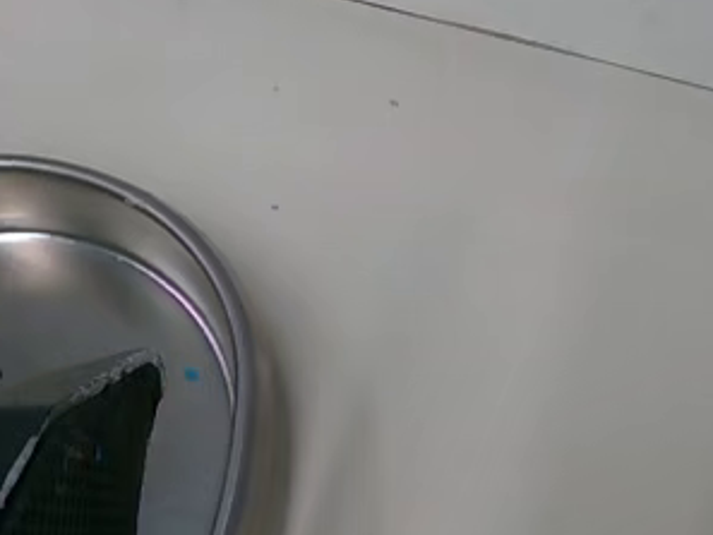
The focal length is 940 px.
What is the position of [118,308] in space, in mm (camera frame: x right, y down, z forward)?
(-50, 9, 198)

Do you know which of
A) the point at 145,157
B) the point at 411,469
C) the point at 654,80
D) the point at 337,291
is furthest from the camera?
the point at 654,80

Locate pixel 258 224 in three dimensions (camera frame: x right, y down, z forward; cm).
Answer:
(-2.3, -1.0, 22.0)

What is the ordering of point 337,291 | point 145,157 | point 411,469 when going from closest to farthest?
point 411,469
point 337,291
point 145,157

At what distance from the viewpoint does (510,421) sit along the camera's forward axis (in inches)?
7.41

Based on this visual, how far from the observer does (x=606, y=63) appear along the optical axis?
264 mm

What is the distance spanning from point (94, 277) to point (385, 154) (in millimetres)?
78

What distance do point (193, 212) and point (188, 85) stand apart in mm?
46

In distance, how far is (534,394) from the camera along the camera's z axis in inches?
7.58

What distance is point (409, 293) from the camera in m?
0.208

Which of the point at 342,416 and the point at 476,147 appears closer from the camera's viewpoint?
the point at 342,416

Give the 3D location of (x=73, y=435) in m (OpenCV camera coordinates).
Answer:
(-0.023, 0.014, 0.078)

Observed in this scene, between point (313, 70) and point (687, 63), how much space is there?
10.6 centimetres

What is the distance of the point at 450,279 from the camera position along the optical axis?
0.693ft

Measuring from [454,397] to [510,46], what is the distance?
0.389 ft

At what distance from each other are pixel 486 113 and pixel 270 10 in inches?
2.82

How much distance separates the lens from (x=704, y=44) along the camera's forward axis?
270mm

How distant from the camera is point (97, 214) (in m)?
0.204

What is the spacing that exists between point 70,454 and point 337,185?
15.7 cm

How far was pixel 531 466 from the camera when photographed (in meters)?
0.182

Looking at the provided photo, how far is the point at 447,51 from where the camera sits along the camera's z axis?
0.264m

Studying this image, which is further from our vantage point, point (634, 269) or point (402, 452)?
point (634, 269)
